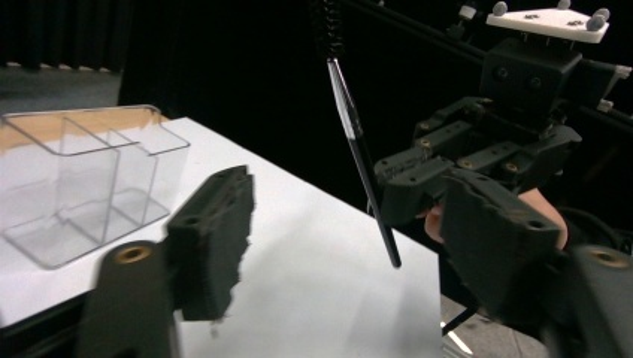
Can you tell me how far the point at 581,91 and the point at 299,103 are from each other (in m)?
1.061

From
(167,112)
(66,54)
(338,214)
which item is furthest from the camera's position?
(66,54)

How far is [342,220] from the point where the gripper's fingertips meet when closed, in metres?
0.391

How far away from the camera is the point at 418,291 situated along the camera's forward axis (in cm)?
41.6

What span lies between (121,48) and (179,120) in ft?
7.297

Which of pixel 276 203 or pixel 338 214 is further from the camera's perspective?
pixel 338 214

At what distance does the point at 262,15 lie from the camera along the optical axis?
3.783ft

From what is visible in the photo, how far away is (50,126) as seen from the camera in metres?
0.239

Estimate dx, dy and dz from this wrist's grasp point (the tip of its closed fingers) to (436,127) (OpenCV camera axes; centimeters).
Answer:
(6.1, -3.7, 7.9)

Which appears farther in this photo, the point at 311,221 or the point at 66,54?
the point at 66,54

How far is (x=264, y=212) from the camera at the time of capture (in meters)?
0.429

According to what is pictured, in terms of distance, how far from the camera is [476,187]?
3.31 inches

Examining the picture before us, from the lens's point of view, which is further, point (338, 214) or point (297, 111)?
point (297, 111)

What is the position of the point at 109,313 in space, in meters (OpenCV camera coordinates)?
(-0.033, 0.022, 0.052)

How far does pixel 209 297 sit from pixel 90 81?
2.530m

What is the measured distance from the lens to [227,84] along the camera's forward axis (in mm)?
1268

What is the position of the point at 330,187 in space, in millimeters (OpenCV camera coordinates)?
(59, 32, 1217)

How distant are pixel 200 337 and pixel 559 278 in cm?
24.7

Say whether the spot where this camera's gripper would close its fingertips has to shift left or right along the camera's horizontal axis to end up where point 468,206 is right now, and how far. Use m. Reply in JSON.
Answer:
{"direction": "right", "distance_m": 0.029}

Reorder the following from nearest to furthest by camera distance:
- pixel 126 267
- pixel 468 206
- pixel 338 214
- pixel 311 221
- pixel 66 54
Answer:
pixel 126 267 → pixel 468 206 → pixel 311 221 → pixel 338 214 → pixel 66 54

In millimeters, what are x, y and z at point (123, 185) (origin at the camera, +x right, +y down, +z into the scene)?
(-157, 6, 263)

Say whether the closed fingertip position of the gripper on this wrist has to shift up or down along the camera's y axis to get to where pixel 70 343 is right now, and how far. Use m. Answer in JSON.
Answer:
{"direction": "down", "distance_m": 0.021}

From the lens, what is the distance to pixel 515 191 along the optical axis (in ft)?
0.538

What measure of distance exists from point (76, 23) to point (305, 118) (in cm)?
175.3

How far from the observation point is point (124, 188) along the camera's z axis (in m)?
0.266

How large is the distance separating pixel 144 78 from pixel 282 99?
1.959 ft

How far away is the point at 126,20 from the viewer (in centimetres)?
221.5
